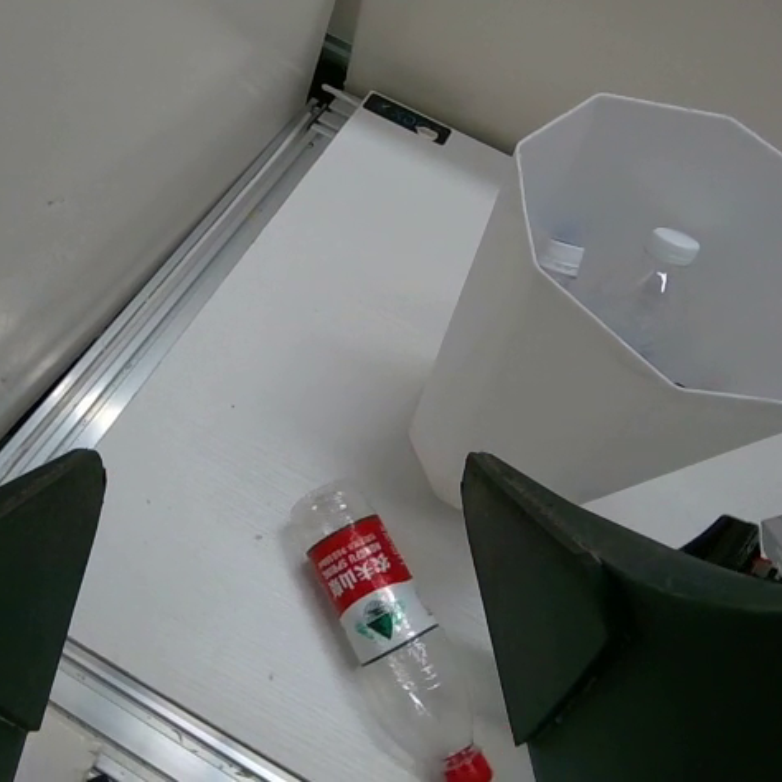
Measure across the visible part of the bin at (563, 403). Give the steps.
Real size ≈ 23.9 cm
Edges: (626, 98), (626, 487)
Apparent size = 487 - 98 = 389 px
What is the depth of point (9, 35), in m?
0.333
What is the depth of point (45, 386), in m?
0.592
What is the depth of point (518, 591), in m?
0.110
